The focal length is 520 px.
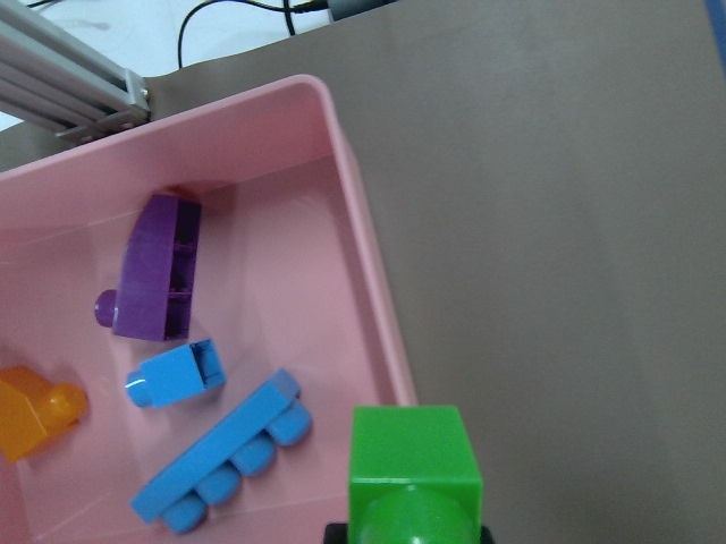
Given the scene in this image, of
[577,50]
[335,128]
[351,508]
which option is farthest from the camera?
[577,50]

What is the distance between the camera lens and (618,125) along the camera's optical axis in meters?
0.32

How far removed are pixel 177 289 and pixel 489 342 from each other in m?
0.21

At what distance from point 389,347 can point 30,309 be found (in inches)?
11.93

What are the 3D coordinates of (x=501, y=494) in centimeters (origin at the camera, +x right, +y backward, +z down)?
(8.4, -32.2, 13.8)

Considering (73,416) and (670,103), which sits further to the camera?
(73,416)

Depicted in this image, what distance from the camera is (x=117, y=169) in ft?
0.98

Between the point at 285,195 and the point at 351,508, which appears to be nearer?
the point at 351,508

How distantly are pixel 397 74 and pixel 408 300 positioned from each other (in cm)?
14.9

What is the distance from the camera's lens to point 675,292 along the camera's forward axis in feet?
1.01

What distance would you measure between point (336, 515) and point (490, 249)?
7.78 inches

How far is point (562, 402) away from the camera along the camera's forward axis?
0.32 meters

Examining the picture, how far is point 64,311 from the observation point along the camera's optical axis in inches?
15.17

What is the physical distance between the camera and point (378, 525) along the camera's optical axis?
0.12 m

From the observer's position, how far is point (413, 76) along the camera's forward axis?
34.3 cm

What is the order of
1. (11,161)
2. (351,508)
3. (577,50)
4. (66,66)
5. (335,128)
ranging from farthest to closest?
1. (11,161)
2. (577,50)
3. (66,66)
4. (335,128)
5. (351,508)

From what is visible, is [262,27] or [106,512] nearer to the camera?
[106,512]

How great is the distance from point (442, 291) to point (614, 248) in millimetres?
105

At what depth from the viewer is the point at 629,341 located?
31.2 cm

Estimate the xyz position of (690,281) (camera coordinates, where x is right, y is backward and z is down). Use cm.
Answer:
(19.1, -30.7, 0.7)

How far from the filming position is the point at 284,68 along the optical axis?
36.0 cm

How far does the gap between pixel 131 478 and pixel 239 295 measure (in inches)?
6.02

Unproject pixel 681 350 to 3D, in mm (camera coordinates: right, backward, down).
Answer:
(185, -306, 47)
